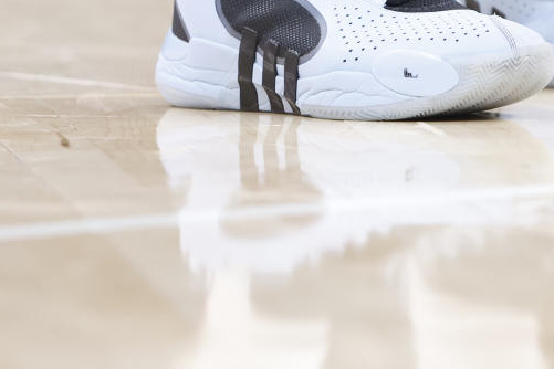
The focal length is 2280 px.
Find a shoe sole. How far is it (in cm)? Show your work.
Position in the image: (457, 99)
Opposite edges: (158, 86), (546, 83)
Span in pixels = √((546 − 158)² + (86 − 83)²) = 388 px
True span ≈ 27.5 cm
Distance = focal length × true span ÷ span in pixels = 2280 × 27.5 ÷ 388 = 161.6 cm
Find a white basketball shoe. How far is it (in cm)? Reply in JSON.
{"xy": [328, 18], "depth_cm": 163.5}
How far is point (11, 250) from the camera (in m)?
1.325
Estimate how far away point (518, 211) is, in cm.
139.7
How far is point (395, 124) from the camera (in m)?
1.613
